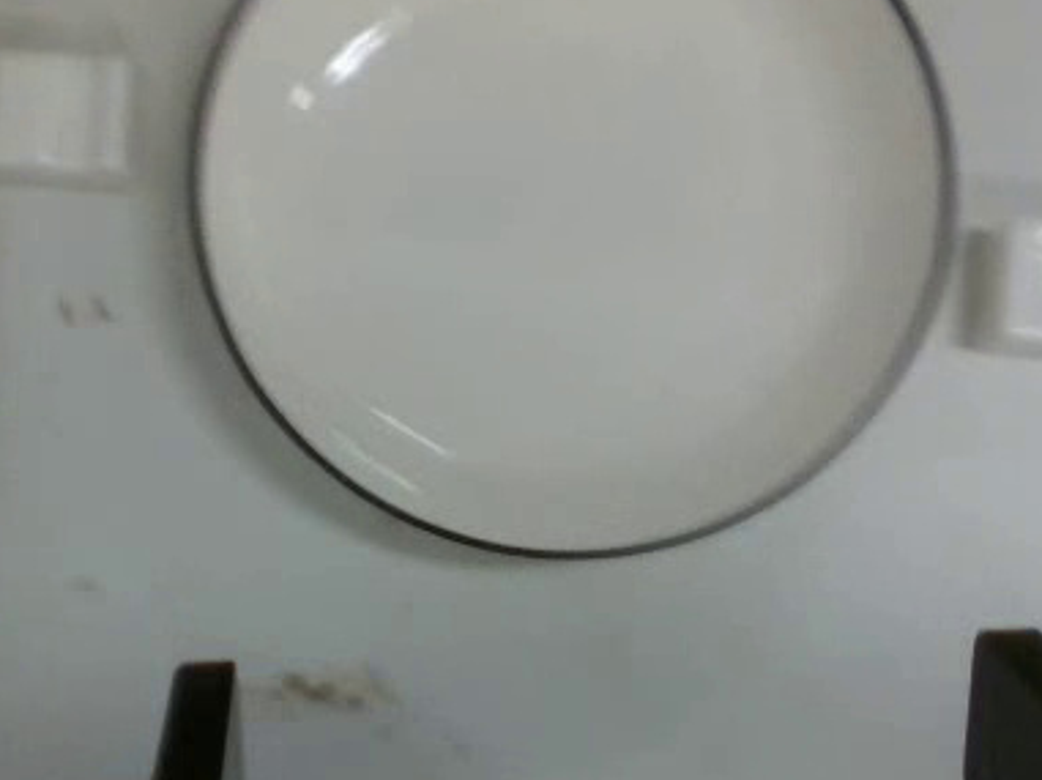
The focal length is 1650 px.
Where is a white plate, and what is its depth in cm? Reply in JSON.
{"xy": [572, 182], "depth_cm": 42.6}
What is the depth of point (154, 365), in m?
0.44
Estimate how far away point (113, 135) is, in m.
0.43
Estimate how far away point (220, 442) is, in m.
0.43
